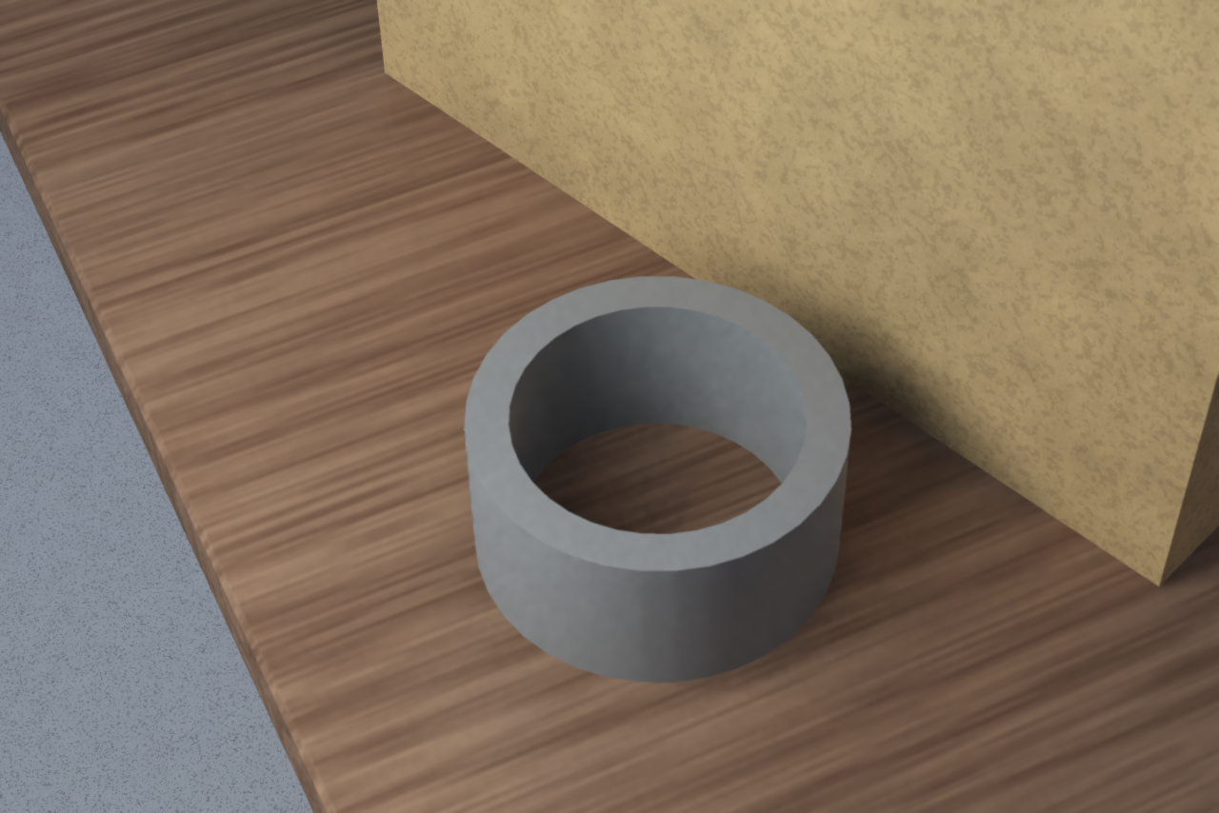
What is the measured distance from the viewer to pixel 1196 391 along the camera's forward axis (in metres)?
0.57

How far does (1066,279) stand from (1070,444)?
0.183ft

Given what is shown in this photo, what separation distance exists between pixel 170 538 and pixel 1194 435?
36.10 inches

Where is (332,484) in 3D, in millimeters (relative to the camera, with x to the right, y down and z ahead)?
(-76, 21, 652)

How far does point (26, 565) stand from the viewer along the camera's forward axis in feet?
4.56

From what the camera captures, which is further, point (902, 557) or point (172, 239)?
point (172, 239)

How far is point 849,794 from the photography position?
1.921 ft

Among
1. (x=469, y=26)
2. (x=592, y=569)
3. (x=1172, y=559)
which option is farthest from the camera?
(x=469, y=26)

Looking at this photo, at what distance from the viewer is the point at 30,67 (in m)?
0.77

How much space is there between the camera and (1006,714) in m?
0.60

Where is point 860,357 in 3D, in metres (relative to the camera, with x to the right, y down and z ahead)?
(0.070, -0.014, 0.663)

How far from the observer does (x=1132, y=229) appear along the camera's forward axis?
1.815ft

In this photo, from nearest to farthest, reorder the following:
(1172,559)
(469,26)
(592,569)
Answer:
(592,569), (1172,559), (469,26)

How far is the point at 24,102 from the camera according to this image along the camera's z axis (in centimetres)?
75.5

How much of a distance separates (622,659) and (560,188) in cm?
18.2

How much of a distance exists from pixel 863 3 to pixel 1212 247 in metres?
0.10

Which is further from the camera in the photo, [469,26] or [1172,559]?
[469,26]

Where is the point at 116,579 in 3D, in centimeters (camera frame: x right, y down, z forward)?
(-28.8, 10.1, 138.1)

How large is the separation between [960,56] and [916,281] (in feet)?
0.26

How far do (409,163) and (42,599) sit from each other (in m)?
0.72

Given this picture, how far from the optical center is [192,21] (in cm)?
77.9

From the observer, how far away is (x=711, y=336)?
24.89 inches

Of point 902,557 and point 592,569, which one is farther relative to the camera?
point 902,557
